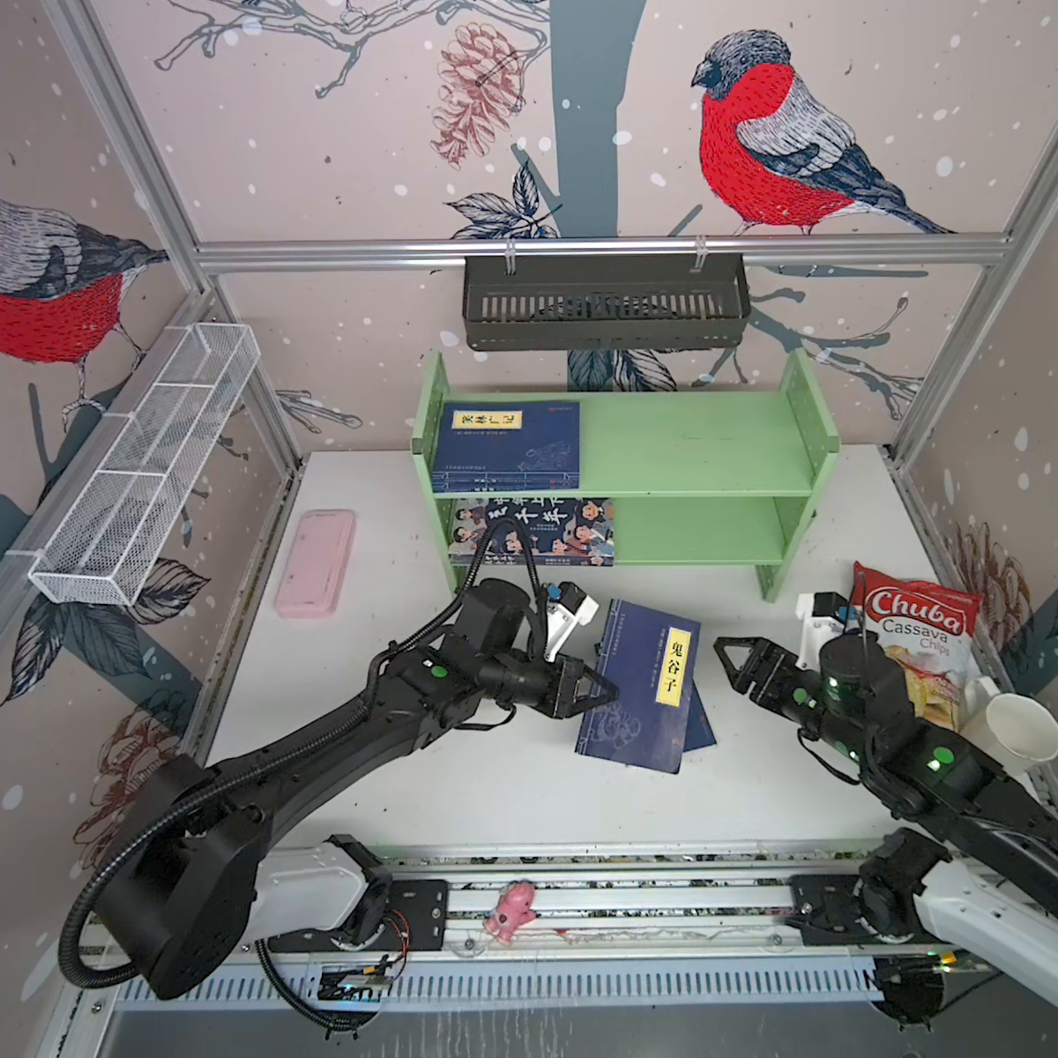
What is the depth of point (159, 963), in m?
0.40
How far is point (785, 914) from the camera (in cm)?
75.6
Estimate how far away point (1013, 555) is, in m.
0.96
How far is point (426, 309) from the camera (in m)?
1.02
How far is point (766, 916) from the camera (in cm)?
76.0
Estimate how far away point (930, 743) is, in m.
0.57
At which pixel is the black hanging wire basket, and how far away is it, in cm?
(532, 303), 107.7 cm
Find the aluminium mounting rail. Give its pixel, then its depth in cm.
(719, 905), 76.0 cm
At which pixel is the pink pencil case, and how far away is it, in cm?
(321, 544), 107.1 cm
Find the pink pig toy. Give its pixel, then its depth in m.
(516, 909), 0.733 m
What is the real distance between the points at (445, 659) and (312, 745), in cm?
18.5
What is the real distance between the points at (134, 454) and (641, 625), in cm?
65.7
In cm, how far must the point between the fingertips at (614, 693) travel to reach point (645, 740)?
6.4
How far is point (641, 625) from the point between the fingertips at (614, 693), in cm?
8.7
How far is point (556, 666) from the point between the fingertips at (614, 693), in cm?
10.6
